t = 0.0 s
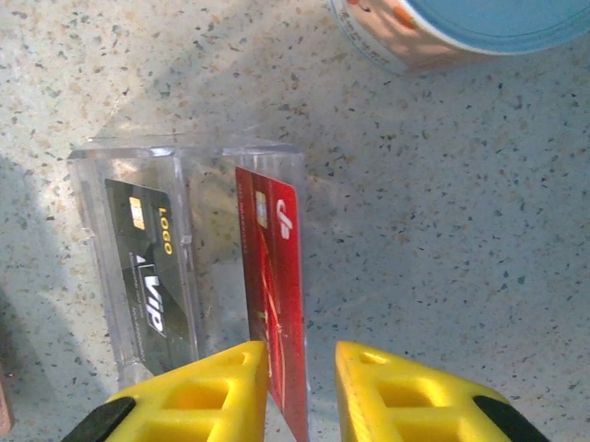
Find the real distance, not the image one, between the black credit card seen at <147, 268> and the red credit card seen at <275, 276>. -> about 5.1 cm
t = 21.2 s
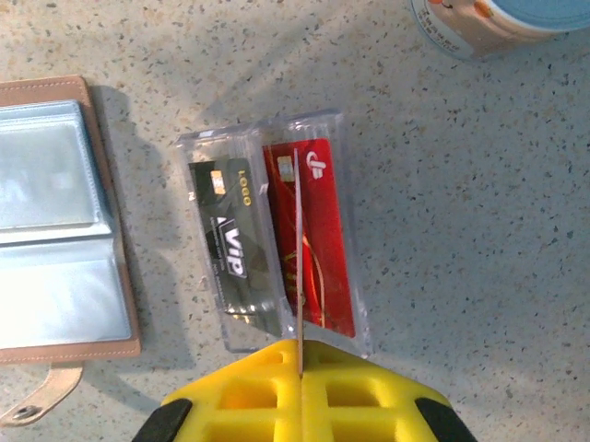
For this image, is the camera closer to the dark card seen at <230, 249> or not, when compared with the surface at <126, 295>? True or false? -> true
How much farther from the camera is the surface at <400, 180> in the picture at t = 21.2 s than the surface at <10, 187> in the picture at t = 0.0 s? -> 4.8 cm
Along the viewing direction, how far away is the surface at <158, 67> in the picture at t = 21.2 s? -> about 18.2 cm
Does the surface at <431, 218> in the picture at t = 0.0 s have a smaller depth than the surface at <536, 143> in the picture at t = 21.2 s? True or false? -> true
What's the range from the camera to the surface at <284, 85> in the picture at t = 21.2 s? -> about 18.4 cm
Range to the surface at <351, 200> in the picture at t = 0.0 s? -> about 15.8 cm
